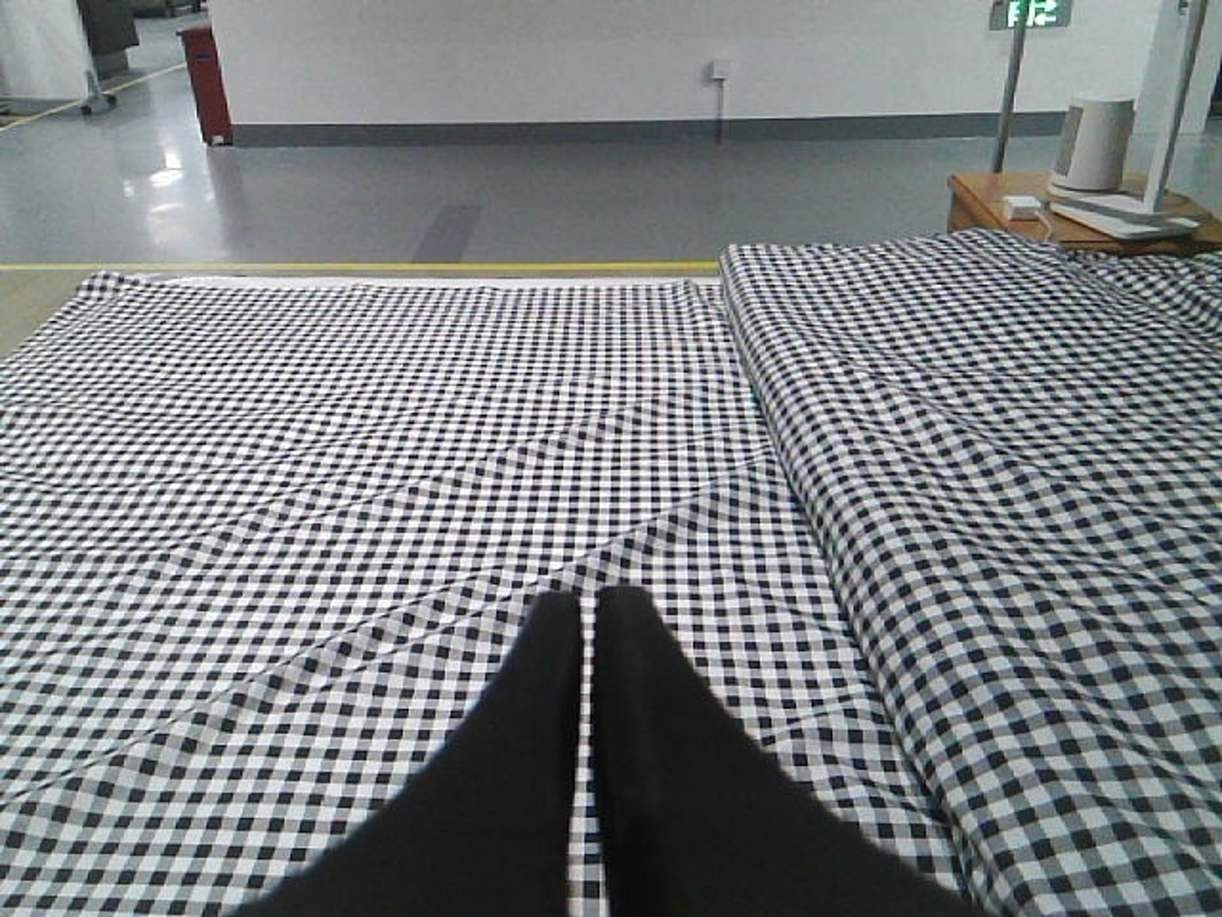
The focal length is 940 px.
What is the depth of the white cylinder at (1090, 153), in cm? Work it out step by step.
Actual size ~ 17.5 cm
Edges: (1084, 190), (1102, 96)
Size in the image = sqrt((1102 - 1084)**2 + (190 - 96)**2) = 96 px
Depth = focal length * actual size / size in the image = 940 * 17.5 / 96 = 171.4 cm
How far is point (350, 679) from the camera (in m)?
0.738
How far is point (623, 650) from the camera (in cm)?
9.8
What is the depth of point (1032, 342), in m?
1.065
